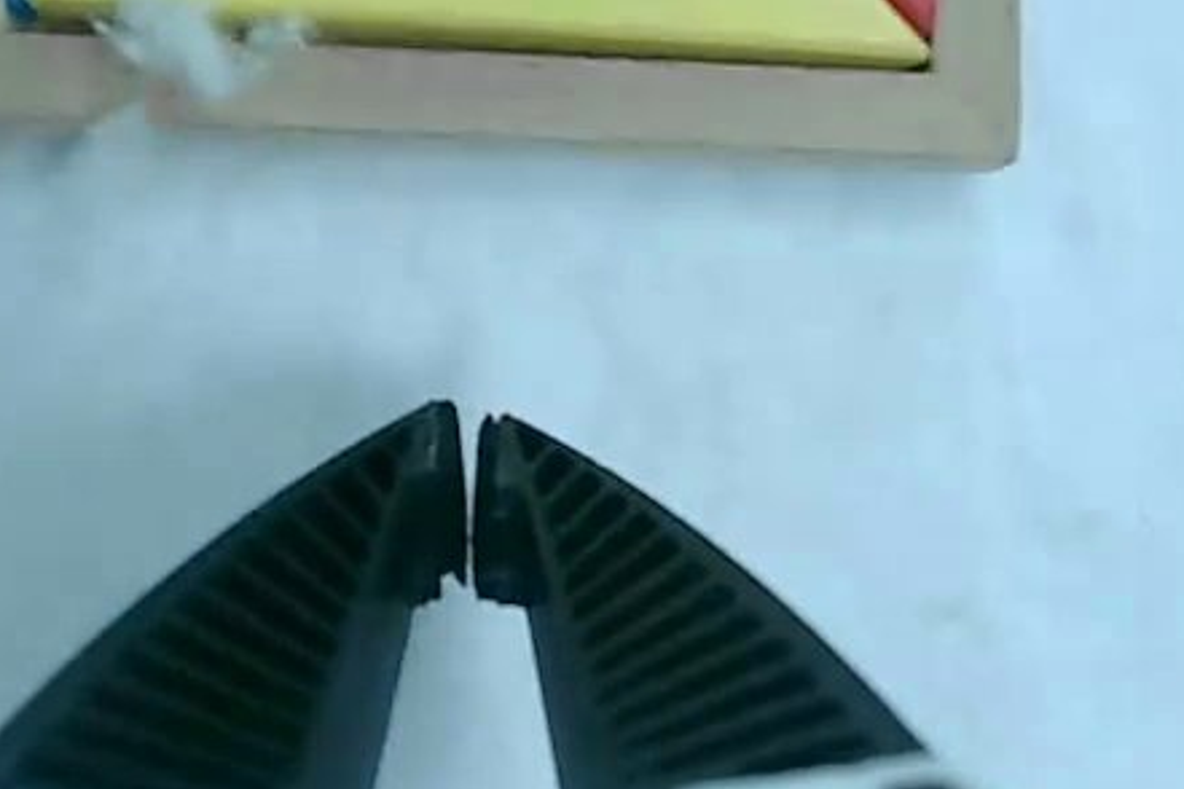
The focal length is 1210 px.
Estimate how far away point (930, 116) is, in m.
0.142
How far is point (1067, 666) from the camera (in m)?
0.144
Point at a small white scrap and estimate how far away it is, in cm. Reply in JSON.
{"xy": [165, 33], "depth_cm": 13.5}
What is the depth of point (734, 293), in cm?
14.4
